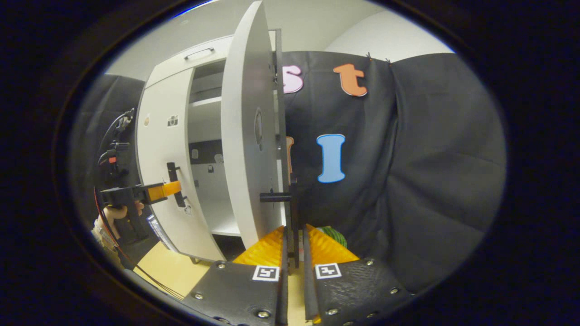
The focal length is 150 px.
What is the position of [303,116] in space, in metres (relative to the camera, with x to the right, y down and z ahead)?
(0.073, -0.325, 0.780)

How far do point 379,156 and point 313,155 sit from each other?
44.0 cm

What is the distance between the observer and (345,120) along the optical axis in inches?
30.85

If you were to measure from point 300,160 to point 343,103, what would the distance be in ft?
1.562

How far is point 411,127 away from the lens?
0.641m

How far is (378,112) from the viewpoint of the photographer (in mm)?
746

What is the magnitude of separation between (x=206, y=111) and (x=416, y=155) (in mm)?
1073

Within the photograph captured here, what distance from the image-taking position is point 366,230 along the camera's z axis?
0.972 meters

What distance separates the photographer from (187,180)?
376 millimetres

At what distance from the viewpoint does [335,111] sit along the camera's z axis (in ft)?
2.533

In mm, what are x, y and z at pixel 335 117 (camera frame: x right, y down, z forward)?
(257, -325, 779)

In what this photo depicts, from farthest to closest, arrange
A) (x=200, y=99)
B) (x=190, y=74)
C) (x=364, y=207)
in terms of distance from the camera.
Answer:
(x=364, y=207)
(x=200, y=99)
(x=190, y=74)

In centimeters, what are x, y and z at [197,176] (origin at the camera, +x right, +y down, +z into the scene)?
(-47.8, 5.9, 63.4)

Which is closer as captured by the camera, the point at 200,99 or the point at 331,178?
the point at 200,99

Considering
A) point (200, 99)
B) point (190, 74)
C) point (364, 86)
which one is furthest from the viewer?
point (364, 86)

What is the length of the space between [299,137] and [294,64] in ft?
1.879

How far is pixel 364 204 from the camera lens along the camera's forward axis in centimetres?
89.9

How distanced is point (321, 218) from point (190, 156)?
90.0cm

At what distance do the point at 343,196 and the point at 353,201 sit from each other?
101 millimetres

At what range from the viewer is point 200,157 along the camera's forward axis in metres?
0.618

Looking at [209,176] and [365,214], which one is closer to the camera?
[209,176]

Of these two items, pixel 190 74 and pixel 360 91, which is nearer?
pixel 190 74

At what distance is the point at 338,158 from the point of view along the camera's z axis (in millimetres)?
821
